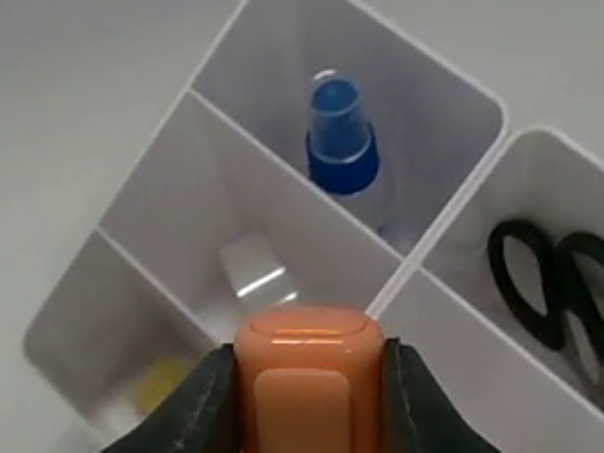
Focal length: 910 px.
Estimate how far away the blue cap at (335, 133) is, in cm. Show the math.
True size: about 2.1 cm
Opposite edges: (307, 133), (374, 133)
Apparent size = 374 - 307 = 67 px
Depth = focal length * true size / apparent size = 910 * 2.1 / 67 = 28.5 cm
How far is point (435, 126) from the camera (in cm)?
27.8
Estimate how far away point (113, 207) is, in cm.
29.6
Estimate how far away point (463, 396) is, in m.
0.272
